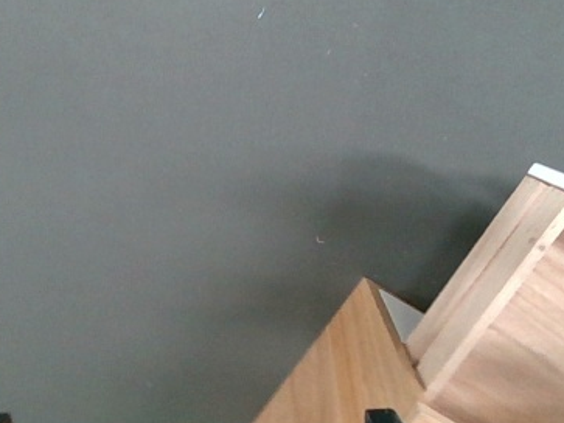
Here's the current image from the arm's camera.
the surface at (x=560, y=226) camera range - 38.3cm
distance the surface at (x=30, y=388) to the surface at (x=140, y=313) - 15.1cm
line length the surface at (x=117, y=168) to the surface at (x=89, y=44) - 11.0cm
the surface at (x=401, y=0) compared to the surface at (x=30, y=388), nearer - the surface at (x=401, y=0)
depth reading for the surface at (x=140, y=313) - 58.0cm
the surface at (x=563, y=249) distance to camera - 44.1cm
